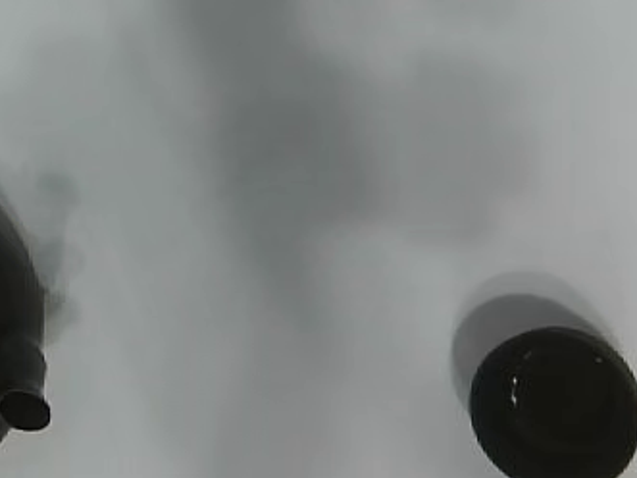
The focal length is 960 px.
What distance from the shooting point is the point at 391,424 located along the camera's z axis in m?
0.344

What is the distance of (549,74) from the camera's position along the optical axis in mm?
313

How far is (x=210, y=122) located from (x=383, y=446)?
0.444ft

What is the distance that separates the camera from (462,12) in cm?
32.1

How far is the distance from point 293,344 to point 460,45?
4.81 inches

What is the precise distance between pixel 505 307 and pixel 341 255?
61mm

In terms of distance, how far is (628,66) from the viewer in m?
0.303

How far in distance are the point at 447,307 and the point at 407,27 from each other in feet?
0.314

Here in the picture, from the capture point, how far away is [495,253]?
0.325m

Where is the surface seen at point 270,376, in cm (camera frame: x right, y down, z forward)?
(-1.8, 5.2, 36.2)

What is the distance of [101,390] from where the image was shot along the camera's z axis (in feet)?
1.288

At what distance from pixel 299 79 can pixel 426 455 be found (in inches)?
5.54

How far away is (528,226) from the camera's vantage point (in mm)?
320

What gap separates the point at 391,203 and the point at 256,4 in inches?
3.42

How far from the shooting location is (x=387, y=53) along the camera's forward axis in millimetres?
332

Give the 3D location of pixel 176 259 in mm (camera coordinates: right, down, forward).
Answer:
(-55, 8, 373)

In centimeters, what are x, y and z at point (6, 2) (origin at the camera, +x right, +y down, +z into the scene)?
(-12.5, -9.5, 38.8)

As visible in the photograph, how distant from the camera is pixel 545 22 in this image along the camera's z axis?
12.23 inches
